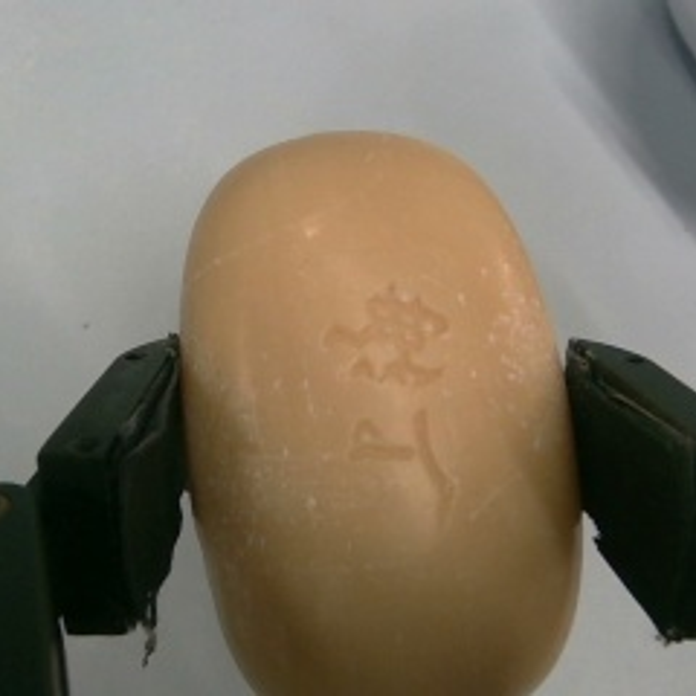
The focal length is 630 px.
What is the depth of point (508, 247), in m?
0.092
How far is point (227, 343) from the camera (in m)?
0.084
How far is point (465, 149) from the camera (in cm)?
19.7
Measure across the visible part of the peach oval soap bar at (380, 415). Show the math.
Real span ≈ 5.3 cm
Edge pixels: (188, 428), (568, 404)
Span in pixels = √((568 − 188)² + (428 − 404)²) = 381 px
